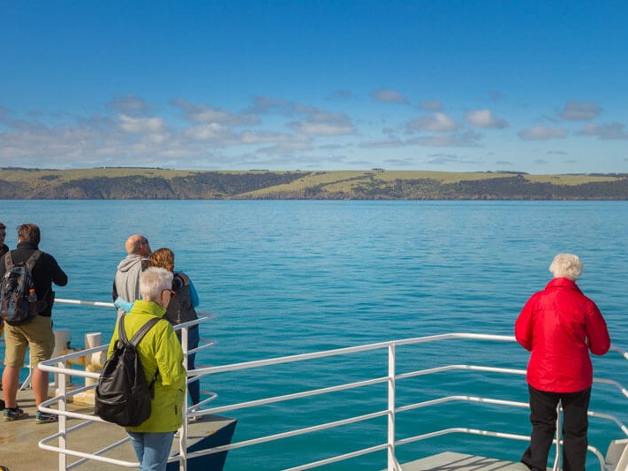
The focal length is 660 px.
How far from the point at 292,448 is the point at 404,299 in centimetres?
1861

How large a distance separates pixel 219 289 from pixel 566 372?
2830cm

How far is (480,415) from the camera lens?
13.1 m

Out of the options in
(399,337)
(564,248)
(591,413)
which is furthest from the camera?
(564,248)

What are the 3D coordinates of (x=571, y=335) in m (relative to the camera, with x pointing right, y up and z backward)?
(1.90, -0.74, -4.92)

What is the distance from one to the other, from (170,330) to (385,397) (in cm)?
1046

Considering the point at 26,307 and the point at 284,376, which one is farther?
the point at 284,376

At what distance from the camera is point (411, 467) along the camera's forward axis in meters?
5.98

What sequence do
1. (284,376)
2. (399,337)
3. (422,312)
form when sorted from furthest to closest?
(422,312)
(399,337)
(284,376)

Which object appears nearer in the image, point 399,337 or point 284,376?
point 284,376

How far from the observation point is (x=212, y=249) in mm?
54326

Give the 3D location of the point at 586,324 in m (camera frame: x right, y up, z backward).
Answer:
(2.01, -0.66, -4.92)

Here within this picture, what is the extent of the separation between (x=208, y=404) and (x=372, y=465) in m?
3.02

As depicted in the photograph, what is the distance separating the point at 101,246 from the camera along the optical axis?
5479 centimetres

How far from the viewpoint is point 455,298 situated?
29481 mm

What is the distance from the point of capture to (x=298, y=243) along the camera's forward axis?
63.3 m

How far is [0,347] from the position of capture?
1970 cm

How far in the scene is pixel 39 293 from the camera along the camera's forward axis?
6.48 meters

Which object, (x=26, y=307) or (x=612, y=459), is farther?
(x=26, y=307)

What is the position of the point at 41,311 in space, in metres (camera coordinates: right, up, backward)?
(-2.70, -0.75, -6.54)

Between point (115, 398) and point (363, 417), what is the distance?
2.26 metres

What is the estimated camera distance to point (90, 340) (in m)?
7.82

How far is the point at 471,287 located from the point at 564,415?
2824 cm
